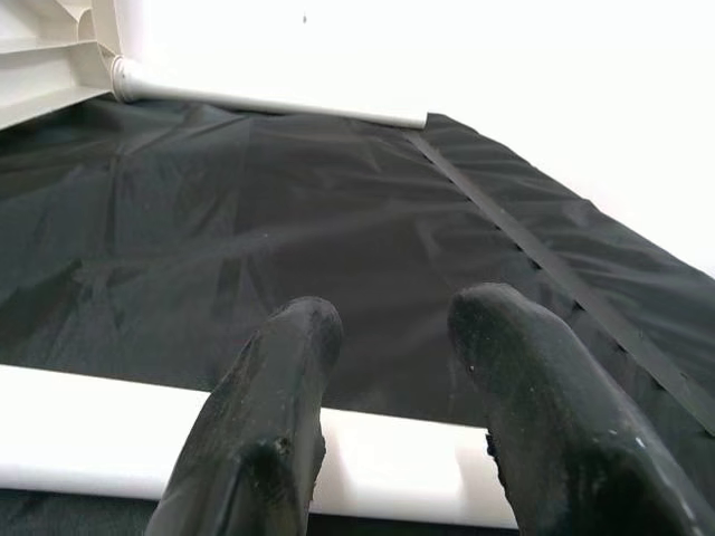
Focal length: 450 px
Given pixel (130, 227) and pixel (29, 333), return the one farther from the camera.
Pixel (130, 227)
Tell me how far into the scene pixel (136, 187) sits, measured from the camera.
27.7 centimetres
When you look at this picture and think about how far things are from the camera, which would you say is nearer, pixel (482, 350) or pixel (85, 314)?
Pixel (482, 350)
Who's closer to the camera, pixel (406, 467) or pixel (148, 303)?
Pixel (406, 467)
